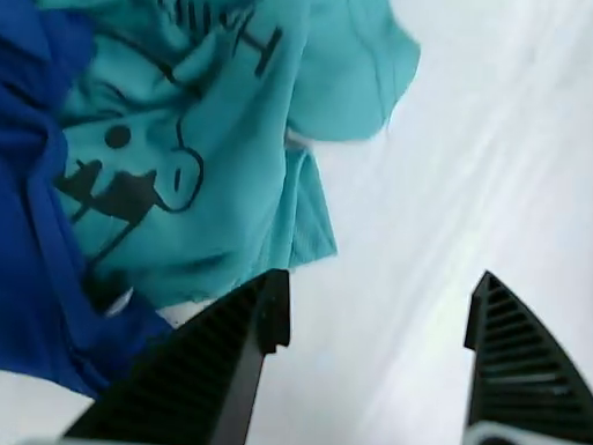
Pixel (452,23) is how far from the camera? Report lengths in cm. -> 20.5 cm
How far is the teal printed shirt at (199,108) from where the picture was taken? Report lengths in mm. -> 195 mm
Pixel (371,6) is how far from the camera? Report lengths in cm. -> 18.8 cm
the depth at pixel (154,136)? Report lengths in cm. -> 21.4 cm
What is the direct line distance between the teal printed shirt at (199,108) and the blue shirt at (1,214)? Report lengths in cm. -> 8.3 cm
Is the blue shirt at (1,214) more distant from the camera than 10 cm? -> Yep
